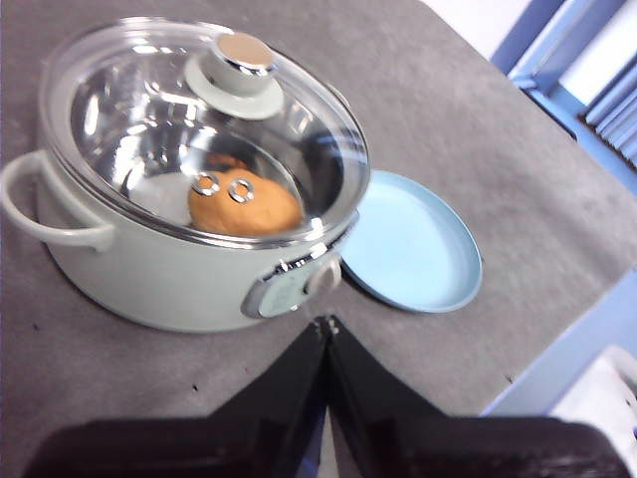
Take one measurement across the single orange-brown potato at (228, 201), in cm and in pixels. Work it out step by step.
Real span ≈ 8.8 cm
Endpoints: (188, 201), (298, 201)
Span in the image = 298 − 188 = 110 px
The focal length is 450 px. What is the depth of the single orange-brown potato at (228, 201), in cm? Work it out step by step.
Distance from the camera = focal length × real span ÷ span in the image = 450 × 8.8 ÷ 110 = 36.0 cm
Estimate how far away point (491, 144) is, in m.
0.787
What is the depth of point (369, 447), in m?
0.072
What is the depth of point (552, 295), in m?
0.591
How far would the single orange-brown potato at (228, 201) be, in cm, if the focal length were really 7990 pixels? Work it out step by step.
Distance from the camera = focal length × real span ÷ span in the image = 7990 × 8.8 ÷ 110 = 639.2 cm
